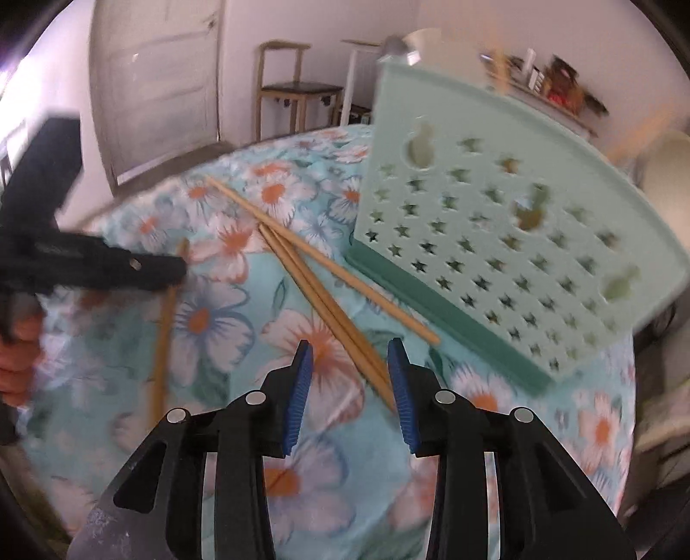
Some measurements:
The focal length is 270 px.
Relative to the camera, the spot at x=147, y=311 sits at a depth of 110 millimeters.
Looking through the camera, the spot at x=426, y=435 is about 60 millimeters away.
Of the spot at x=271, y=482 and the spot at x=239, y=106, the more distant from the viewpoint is the spot at x=239, y=106.
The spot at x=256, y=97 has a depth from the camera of 1100 millimeters.
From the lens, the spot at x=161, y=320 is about 109 millimeters away.
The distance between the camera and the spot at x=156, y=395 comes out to 87 millimeters.
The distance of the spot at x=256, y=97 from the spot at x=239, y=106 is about 145 millimeters.
